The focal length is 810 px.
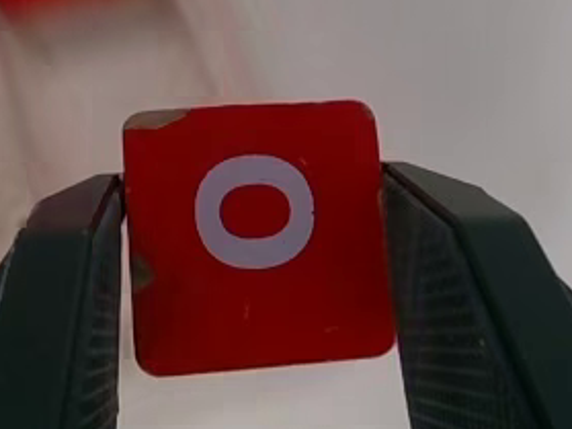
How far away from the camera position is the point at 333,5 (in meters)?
0.16

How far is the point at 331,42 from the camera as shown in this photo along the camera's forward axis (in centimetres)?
16.2

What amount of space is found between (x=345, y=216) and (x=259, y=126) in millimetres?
15

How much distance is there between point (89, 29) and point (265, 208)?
78 millimetres

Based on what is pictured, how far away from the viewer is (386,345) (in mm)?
103

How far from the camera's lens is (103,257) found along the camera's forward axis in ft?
0.27

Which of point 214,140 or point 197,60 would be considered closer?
point 214,140

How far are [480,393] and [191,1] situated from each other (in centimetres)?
11.2

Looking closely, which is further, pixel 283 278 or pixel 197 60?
pixel 197 60

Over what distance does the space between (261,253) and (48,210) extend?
2.7 centimetres

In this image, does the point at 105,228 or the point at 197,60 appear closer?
the point at 105,228

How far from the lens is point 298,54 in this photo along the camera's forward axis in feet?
0.53

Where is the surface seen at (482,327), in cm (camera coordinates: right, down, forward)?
(1.6, 0.9, 7.0)

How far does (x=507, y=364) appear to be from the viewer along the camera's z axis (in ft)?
0.22

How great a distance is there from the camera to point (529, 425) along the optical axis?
2.50 inches

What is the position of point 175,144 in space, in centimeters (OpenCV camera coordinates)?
(-1.4, -0.9, 9.9)

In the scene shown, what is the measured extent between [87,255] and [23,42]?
98 mm

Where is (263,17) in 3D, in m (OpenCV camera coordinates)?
(-0.005, -0.040, 0.161)

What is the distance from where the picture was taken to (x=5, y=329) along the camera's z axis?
6.7 cm

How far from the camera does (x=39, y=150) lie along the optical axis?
6.14 inches
